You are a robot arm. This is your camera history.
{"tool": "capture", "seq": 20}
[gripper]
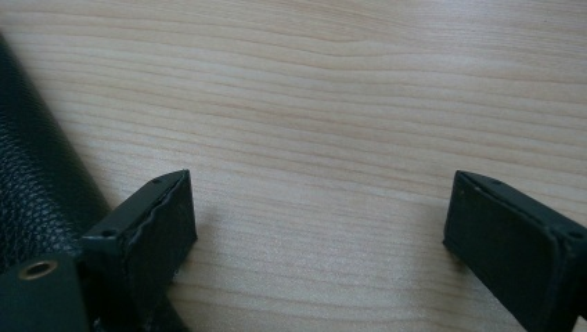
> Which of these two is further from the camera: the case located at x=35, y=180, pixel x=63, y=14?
Pixel x=63, y=14.
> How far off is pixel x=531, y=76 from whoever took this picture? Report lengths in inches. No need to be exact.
About 5 in.
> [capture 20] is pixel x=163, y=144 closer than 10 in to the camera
Yes.
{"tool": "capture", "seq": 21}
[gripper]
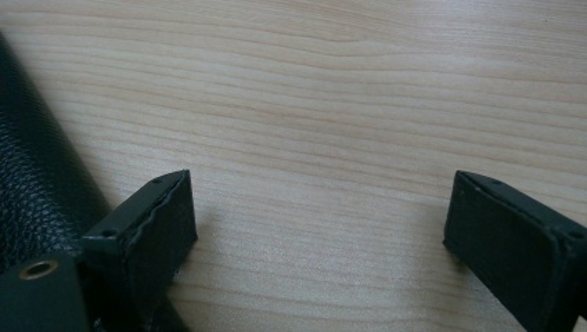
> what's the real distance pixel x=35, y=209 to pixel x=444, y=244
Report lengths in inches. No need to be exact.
About 5 in.
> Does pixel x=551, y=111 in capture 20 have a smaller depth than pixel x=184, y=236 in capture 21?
No.
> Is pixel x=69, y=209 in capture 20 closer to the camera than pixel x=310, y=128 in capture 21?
Yes.
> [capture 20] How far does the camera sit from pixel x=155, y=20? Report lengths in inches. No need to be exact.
About 6 in.
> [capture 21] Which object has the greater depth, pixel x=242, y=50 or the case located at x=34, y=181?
Pixel x=242, y=50.
